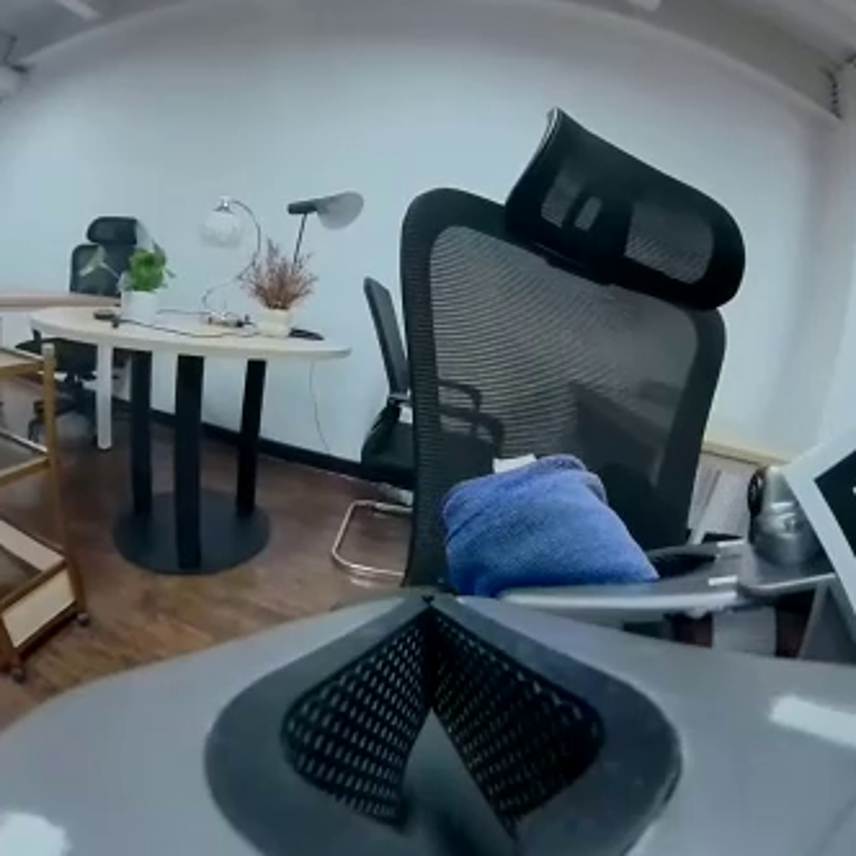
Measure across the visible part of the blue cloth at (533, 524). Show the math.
True span ≈ 7.8 cm
Opposite edges: (446, 532), (618, 517)
Span in the image = sqrt((618 - 446)^2 + (532 - 517)^2) = 173 px
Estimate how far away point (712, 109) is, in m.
1.352
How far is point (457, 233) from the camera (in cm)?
38.3
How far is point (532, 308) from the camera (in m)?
0.413
